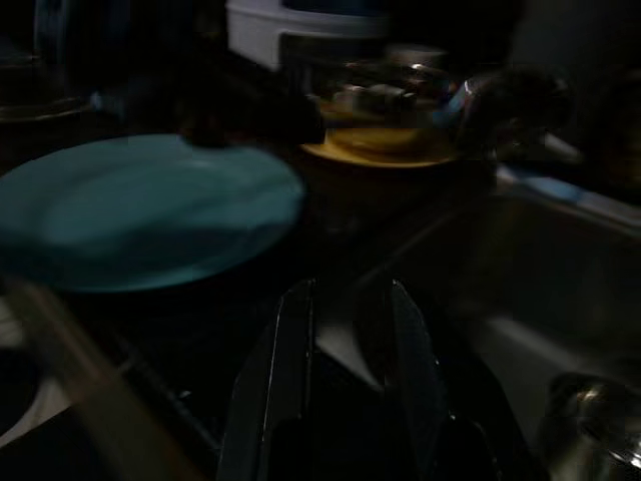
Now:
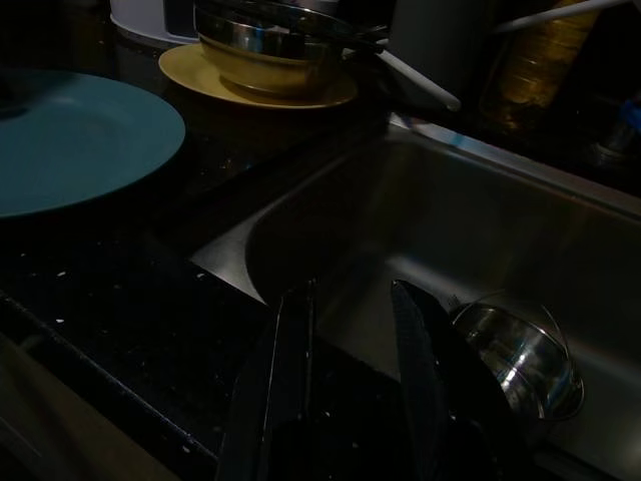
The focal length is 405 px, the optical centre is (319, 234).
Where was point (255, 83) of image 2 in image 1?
[366, 142]
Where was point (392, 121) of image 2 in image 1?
[500, 174]
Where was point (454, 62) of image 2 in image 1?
[574, 113]
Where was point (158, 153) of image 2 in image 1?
[276, 217]
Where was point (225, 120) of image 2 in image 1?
[334, 179]
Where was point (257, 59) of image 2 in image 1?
[367, 119]
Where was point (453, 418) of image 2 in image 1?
on the gripper
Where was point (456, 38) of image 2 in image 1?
[577, 88]
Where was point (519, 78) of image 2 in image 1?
out of view
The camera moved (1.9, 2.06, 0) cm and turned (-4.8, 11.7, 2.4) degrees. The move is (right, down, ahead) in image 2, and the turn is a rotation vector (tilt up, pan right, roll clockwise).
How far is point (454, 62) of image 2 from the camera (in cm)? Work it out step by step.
Same point in image 1: (574, 113)
Lens distortion: small
Without the rotation = (574, 113) rotated by (4.8, -11.7, -2.4) degrees = (470, 81)
Parallax in y = 81 - 62 = 19 px
Pixels from centre = 81 - 234 = -153 px
Depth = (focal length * move down - pixels from centre * move ahead) / parallax = (405 * 2.06 - (-153) * 0) / 19 = (834.3 - 0) / 19 = 834.3 / 19 = 43.9 cm
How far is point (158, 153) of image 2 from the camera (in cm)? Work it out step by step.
Same point in image 1: (276, 217)
Lens distortion: small
Without the rotation = (276, 217) rotated by (4.8, -11.7, -2.4) degrees = (187, 185)
Parallax in y = 185 - 153 = 32 px
Pixels from centre = 185 - 234 = -49 px
Depth = (focal length * move down - pixels from centre * move ahead) / parallax = (405 * 2.06 - (-49) * 0) / 32 = (834.3 - 0) / 32 = 834.3 / 32 = 26.1 cm
